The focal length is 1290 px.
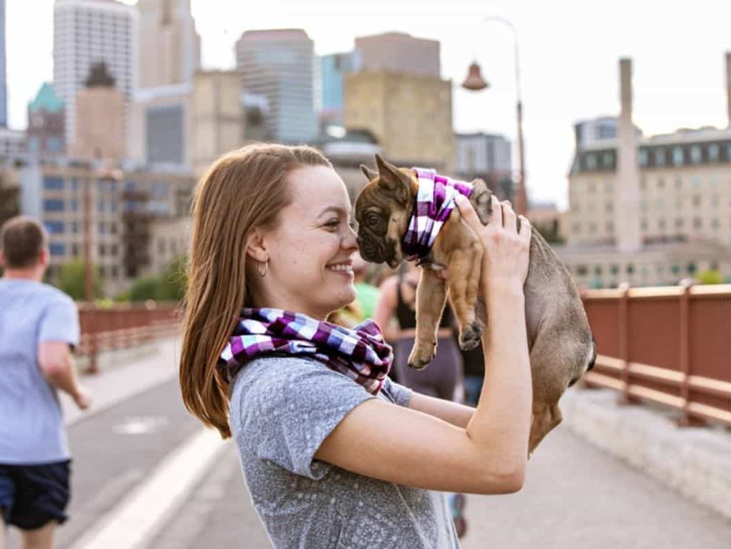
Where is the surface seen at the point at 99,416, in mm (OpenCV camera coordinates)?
(-4265, 2270, 20718)

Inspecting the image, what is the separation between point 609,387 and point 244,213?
1549 centimetres

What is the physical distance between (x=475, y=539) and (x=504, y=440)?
7406 mm

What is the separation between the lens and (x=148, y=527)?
1000cm

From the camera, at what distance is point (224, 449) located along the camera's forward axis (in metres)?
15.8

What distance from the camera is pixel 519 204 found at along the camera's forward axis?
1270 inches

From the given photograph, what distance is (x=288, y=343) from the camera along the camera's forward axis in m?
2.45

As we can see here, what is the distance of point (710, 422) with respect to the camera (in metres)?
12.2

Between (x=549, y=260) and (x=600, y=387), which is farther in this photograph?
(x=600, y=387)

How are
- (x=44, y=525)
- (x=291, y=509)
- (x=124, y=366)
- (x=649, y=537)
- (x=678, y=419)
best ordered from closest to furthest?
(x=291, y=509) → (x=44, y=525) → (x=649, y=537) → (x=678, y=419) → (x=124, y=366)

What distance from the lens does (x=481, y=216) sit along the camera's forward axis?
7.94ft

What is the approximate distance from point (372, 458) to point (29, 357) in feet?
14.6

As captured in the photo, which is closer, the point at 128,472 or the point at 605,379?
the point at 128,472

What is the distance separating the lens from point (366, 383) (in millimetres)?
2531

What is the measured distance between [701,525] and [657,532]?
36 centimetres

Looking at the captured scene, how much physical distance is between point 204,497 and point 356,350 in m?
9.75

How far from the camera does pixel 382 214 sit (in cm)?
237

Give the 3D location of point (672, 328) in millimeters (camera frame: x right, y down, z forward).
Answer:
(3119, 551, 13099)

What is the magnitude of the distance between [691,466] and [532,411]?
8.73m

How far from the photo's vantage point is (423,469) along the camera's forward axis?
2.30 m

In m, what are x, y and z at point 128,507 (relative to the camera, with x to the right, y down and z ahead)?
(-2.02, 1.99, 11.02)

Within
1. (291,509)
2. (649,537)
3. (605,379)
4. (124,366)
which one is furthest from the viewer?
(124,366)

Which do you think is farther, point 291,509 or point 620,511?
point 620,511
